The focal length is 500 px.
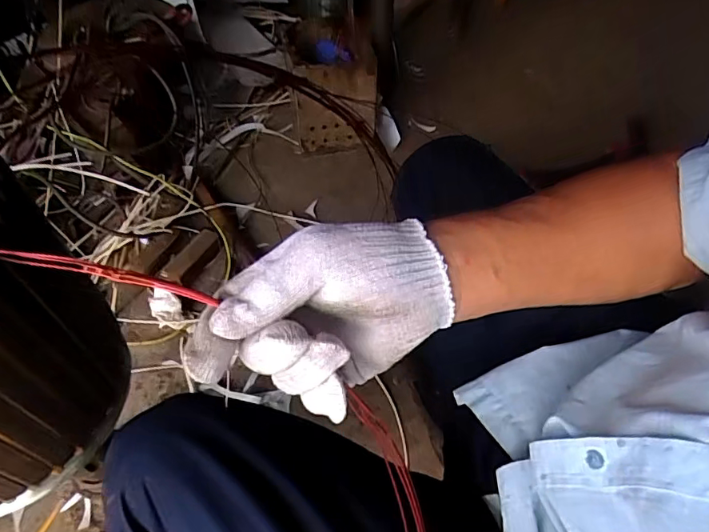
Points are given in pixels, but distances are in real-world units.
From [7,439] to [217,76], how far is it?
3.685 feet

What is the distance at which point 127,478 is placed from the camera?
38.0cm

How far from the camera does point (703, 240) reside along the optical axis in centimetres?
31.8

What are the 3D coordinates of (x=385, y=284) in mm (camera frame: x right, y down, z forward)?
(17, 10, 268)

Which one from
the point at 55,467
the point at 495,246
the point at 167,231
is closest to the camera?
the point at 495,246

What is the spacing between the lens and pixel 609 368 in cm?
36.8

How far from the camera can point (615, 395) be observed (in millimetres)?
342

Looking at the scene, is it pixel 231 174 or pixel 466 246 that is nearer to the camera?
pixel 466 246

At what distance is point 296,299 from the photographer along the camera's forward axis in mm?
262

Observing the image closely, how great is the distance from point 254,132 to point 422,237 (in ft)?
3.51

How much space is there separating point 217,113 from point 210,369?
1183 millimetres

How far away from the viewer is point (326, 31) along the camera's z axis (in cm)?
112.4

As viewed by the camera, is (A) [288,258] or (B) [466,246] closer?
(A) [288,258]

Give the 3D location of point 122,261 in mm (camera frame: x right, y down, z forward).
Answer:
(-473, -10, 1023)

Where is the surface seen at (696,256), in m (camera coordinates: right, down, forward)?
(0.227, -0.006, 0.331)

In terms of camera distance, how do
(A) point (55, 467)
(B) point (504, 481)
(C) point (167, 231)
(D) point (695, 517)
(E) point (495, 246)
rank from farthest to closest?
1. (C) point (167, 231)
2. (A) point (55, 467)
3. (B) point (504, 481)
4. (E) point (495, 246)
5. (D) point (695, 517)

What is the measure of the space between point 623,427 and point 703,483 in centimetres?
5.4

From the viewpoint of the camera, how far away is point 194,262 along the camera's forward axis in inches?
40.38

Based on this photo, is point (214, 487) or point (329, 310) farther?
point (214, 487)

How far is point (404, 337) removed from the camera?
28.8cm

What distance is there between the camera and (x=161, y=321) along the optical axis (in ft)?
3.19

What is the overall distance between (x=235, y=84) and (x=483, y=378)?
1150 millimetres

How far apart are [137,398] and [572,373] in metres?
0.76
